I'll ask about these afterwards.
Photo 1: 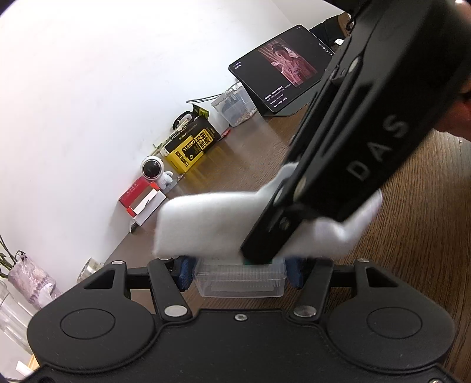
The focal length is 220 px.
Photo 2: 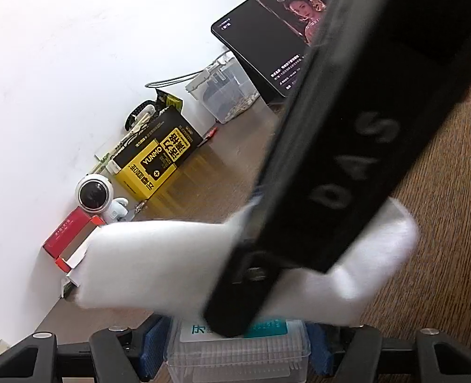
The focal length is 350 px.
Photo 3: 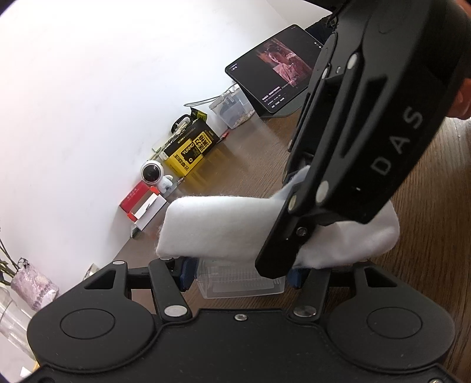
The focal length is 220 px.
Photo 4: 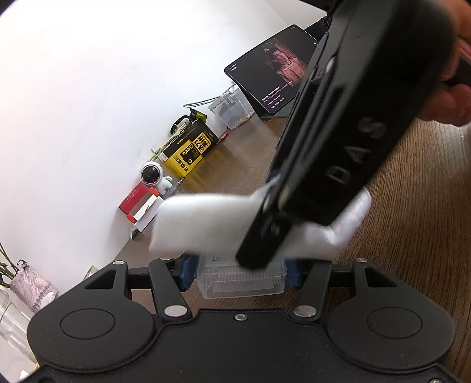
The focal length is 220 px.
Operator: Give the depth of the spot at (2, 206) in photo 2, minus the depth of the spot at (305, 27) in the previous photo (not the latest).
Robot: -48.8 cm
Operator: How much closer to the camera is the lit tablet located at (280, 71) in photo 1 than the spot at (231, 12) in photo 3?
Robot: 38.2 cm
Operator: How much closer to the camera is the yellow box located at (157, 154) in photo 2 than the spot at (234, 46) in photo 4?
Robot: 18.2 cm
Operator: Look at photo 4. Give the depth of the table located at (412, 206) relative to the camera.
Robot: roughly 12.1 cm
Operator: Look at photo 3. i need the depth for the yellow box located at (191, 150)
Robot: roughly 72.1 cm
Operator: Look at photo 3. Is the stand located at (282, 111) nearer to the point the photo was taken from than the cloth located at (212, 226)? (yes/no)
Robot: no
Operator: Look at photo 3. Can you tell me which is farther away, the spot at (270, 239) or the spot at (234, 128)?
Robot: the spot at (234, 128)
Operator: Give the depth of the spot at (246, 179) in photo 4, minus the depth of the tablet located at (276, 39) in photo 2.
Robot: -20.3 cm
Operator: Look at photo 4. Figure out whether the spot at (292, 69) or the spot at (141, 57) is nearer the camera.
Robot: the spot at (292, 69)
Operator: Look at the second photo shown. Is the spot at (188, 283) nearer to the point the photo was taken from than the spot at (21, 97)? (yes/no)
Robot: yes
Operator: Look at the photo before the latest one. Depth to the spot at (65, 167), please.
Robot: roughly 54.1 cm
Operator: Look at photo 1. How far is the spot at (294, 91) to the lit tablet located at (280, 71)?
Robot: roughly 7.2 cm
